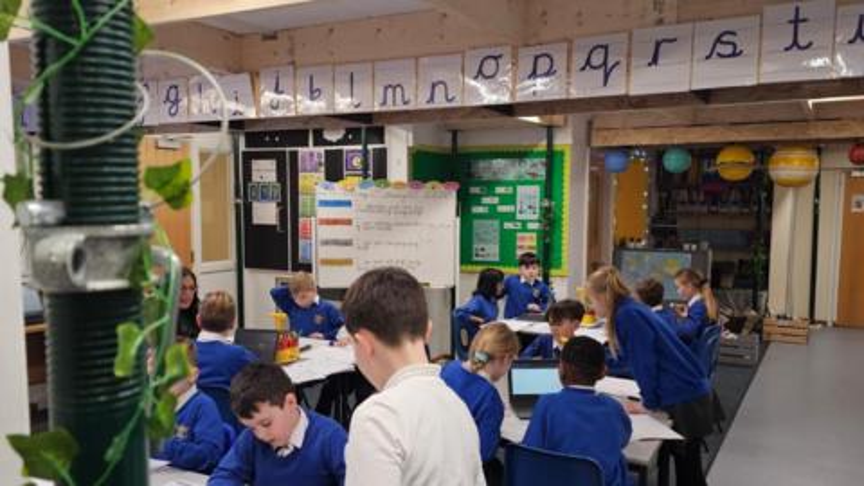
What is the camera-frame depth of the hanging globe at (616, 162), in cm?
799.2
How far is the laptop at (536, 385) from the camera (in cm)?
348.0
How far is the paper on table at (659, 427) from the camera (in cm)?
306.6
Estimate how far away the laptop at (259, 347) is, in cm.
429.3
